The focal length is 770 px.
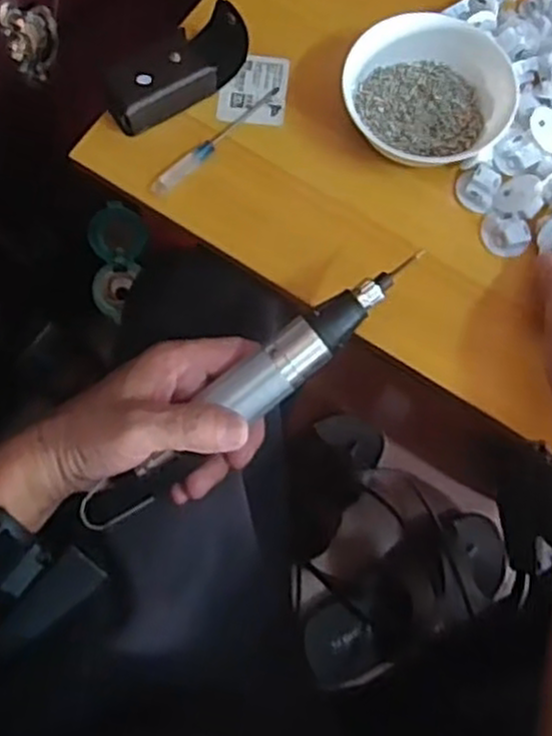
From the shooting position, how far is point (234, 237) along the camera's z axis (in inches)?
20.17

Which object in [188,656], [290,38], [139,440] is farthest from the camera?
[290,38]

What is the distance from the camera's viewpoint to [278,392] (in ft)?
1.464

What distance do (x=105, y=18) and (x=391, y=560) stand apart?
651mm

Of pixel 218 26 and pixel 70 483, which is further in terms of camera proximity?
pixel 218 26

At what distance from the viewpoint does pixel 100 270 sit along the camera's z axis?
0.810 metres

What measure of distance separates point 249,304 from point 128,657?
0.732 ft

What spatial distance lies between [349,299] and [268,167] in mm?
135

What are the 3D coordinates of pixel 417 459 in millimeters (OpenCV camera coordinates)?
(167, 99, 959)

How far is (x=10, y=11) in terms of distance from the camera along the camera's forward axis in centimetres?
47.2

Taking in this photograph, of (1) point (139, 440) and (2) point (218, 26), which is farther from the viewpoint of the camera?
(2) point (218, 26)

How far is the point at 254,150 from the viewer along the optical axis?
525 mm

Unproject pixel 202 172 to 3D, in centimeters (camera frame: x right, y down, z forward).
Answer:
(-5.1, -13.7, 51.4)

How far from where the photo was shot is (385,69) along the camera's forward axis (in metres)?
0.522

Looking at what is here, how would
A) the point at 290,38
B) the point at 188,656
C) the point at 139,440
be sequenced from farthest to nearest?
the point at 290,38
the point at 188,656
the point at 139,440

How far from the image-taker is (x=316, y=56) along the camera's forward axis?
54.7 cm

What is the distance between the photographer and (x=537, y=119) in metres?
0.506

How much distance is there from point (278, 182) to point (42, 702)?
1.119 ft

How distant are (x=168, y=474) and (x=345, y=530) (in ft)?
1.835

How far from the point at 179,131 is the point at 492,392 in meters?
0.274

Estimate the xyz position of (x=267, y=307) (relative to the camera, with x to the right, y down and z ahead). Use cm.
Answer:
(-0.6, -4.5, 53.3)

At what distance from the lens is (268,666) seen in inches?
20.41
